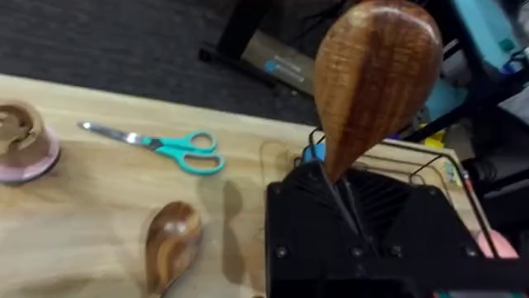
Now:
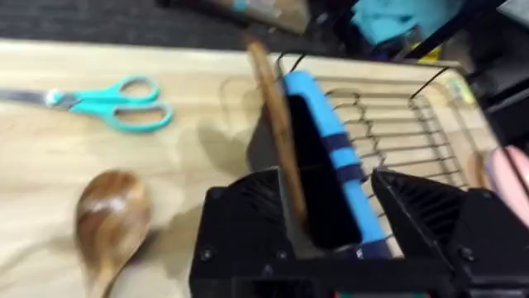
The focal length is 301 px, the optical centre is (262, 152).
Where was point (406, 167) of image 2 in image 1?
hidden
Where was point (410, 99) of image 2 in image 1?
[409, 177]
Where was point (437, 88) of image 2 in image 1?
[434, 171]
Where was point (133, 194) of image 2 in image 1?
[190, 222]
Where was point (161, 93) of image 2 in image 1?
[218, 146]
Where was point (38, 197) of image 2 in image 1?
[123, 214]
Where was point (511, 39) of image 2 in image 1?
[510, 132]
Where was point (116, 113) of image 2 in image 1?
[185, 158]
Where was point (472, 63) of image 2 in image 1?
[474, 148]
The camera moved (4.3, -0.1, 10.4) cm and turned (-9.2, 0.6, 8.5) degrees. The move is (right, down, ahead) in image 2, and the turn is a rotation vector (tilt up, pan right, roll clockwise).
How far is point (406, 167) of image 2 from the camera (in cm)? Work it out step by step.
In image 1: hidden, so can't triangulate
Depth by eye: about 52.2 cm
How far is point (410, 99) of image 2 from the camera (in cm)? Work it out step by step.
In image 1: (409, 177)
Lens distortion: small
With the camera's turn undone = (409, 177) rotated by (9.2, -0.6, -8.5) degrees = (404, 107)
Disparity in y = 107 - 99 = 8 px, too small to triangulate
Depth by eye: about 61.0 cm
